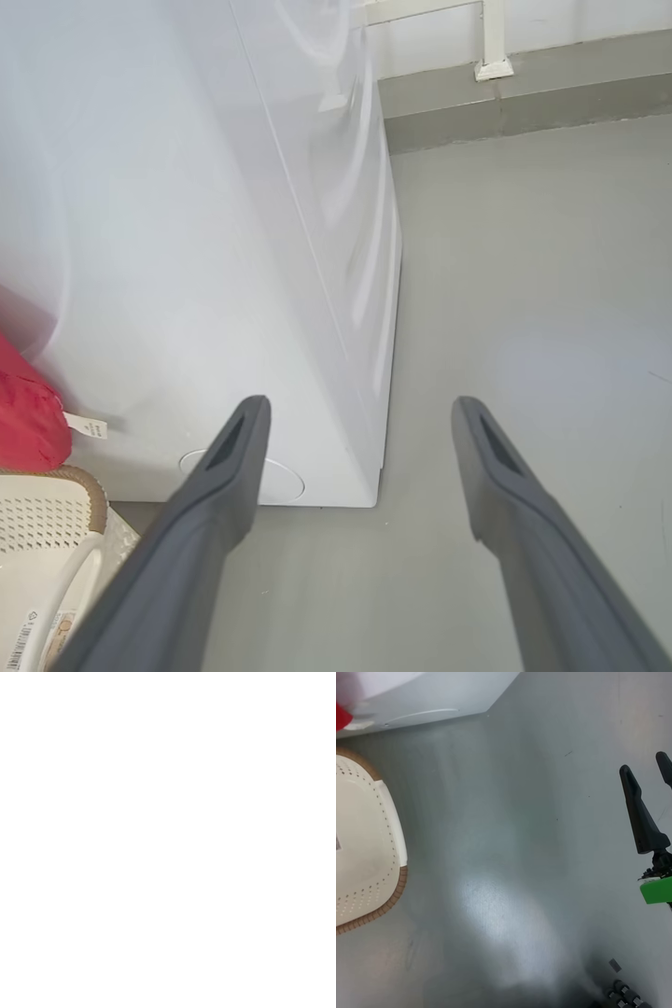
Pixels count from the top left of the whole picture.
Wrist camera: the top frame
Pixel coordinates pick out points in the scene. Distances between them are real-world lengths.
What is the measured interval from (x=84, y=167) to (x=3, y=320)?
6.41 inches

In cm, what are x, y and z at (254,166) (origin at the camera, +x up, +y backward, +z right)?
(7.0, -18.8, -3.3)

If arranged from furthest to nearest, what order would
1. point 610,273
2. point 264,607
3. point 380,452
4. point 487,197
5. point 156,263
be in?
point 487,197, point 610,273, point 380,452, point 264,607, point 156,263

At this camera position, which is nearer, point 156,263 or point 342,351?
point 156,263

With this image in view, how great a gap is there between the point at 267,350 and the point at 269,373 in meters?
0.020

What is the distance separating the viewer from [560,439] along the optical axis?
0.418 meters

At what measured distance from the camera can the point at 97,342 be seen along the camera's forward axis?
26.1 centimetres

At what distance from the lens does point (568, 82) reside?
2.434ft

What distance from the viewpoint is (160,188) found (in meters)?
0.180

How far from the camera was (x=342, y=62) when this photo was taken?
337 millimetres

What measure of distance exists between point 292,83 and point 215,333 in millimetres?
134

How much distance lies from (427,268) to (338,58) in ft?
1.109

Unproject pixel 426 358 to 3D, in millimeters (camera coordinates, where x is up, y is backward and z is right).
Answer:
(-26, -519, 104)

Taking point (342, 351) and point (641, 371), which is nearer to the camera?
point (342, 351)

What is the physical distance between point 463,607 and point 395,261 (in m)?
0.384

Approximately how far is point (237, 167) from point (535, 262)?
19.64 inches

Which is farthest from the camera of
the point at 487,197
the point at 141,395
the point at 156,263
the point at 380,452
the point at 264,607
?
the point at 487,197

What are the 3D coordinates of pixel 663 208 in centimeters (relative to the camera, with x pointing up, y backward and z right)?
(16.8, -58.4, 43.3)

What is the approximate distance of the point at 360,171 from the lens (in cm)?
38.5

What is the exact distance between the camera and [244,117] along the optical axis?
17.9 centimetres

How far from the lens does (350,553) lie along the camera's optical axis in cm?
36.4

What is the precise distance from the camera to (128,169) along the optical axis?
0.577ft

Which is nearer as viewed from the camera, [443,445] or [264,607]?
[264,607]
